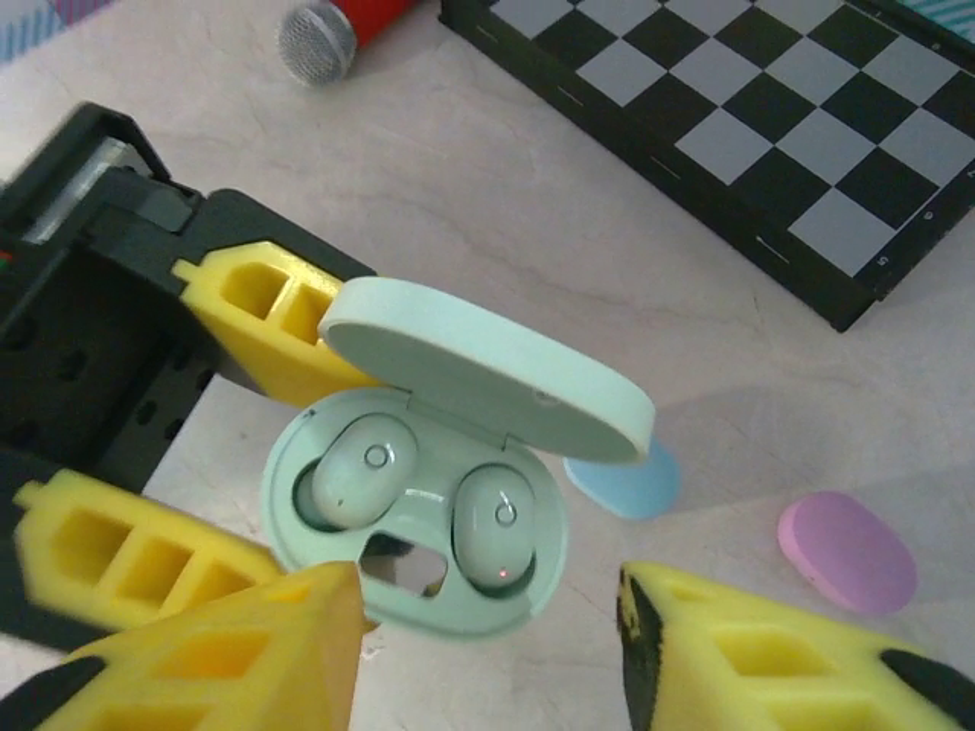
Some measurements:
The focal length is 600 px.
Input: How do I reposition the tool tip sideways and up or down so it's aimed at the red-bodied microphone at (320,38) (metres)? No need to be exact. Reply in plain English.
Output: Move 0.11 meters left and 0.09 meters up.
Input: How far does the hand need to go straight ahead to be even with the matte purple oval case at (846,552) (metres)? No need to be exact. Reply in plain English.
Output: 0.14 meters in the pointing direction.
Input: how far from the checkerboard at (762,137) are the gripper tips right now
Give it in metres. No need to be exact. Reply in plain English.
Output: Close to 0.34 meters.
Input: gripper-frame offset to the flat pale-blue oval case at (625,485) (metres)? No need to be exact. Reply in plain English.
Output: Move 0.07 meters right, 0.11 meters down and 0.17 meters forward.
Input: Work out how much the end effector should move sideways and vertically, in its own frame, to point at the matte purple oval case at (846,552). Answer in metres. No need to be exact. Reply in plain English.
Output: The alignment correction needed for the matte purple oval case at (846,552) in the gripper frame is 0.17 meters right and 0.12 meters down.
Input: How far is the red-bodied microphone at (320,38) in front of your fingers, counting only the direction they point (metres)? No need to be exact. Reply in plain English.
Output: 0.38 meters in the pointing direction.
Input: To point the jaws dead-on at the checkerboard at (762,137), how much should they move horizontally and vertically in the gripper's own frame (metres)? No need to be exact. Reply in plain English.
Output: The alignment correction needed for the checkerboard at (762,137) in the tool frame is 0.16 meters right and 0.04 meters up.
